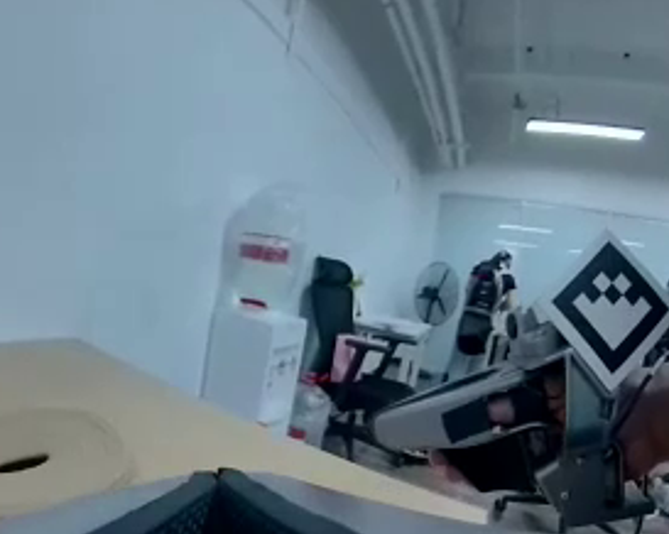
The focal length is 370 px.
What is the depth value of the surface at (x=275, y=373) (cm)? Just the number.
138

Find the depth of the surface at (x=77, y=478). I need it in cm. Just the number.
22

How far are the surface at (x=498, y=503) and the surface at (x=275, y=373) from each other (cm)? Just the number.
148

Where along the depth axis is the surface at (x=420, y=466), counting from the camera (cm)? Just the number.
220

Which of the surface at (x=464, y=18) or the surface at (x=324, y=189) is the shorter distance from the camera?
surface at (x=324, y=189)

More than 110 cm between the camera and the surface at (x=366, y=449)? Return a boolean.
true

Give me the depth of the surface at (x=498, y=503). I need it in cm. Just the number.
182

